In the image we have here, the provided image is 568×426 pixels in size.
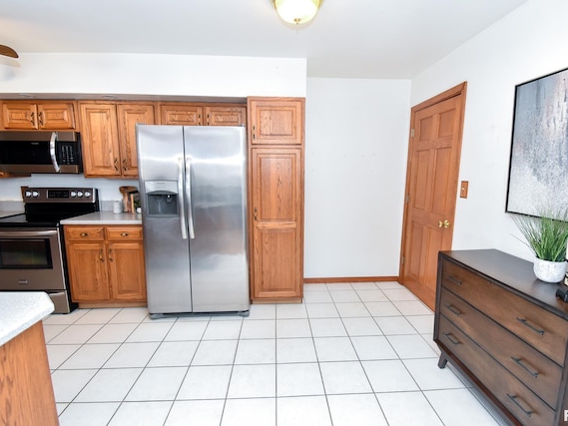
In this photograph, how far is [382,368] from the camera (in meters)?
2.00

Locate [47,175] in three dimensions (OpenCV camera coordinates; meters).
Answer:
(-2.62, -0.42, 3.26)

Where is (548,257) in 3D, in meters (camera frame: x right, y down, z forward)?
(1.33, 0.23, 1.40)

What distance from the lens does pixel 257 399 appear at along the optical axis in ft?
5.75

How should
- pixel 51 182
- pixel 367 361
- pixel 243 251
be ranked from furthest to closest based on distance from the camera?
1. pixel 51 182
2. pixel 243 251
3. pixel 367 361

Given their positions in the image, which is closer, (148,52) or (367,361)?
(367,361)

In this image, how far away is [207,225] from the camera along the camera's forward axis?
2.58 m

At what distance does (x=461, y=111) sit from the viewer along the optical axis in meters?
2.34

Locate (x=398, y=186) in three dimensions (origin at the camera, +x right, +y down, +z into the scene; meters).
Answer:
(1.39, -0.32, 3.41)

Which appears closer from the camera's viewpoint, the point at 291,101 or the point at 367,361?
the point at 367,361

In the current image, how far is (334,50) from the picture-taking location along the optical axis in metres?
2.51

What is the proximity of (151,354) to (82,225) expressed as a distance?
1392 mm

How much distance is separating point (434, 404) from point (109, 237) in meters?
2.91

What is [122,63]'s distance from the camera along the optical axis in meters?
2.69

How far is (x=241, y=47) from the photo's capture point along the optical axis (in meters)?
2.50

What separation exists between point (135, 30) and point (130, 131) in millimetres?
978

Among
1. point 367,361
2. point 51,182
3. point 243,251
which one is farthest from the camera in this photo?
point 51,182

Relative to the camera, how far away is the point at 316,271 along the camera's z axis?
139 inches

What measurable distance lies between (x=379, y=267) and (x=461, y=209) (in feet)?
4.62

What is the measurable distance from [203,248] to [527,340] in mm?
2290

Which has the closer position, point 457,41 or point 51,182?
point 457,41

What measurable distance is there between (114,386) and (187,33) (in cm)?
257

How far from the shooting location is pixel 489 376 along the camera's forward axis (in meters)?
1.54
